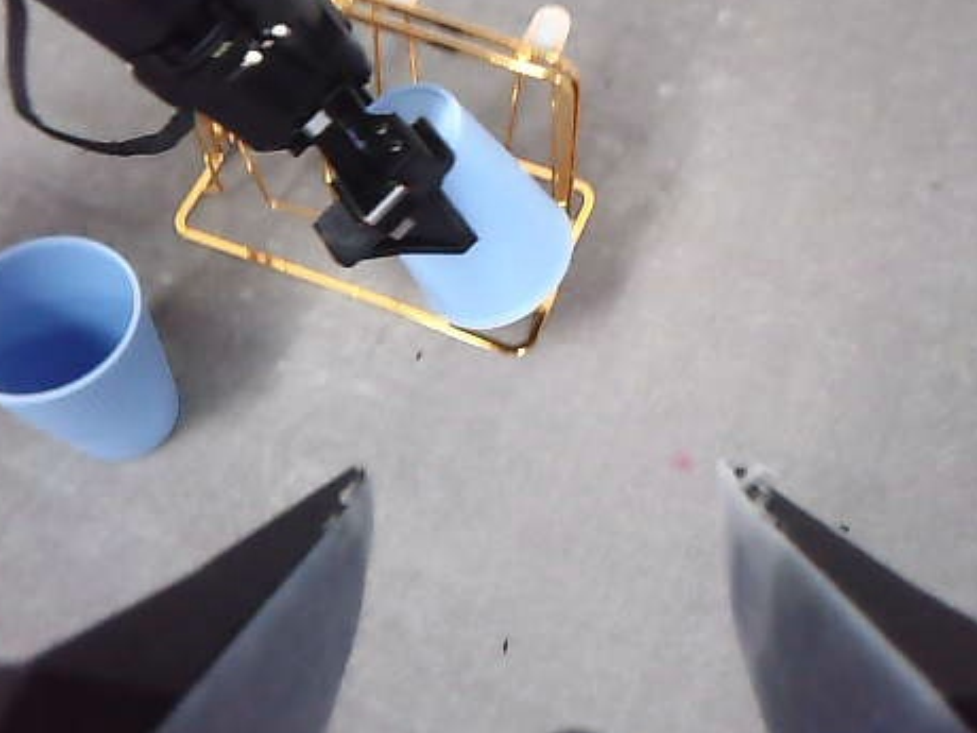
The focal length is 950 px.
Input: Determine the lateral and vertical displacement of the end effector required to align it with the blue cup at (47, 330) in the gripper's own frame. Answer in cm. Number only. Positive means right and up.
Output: (-25.3, -11.0)
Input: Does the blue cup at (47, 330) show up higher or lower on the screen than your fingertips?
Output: higher
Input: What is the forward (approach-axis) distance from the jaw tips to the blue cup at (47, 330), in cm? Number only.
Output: 32.3
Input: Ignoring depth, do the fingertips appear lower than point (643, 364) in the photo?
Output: yes
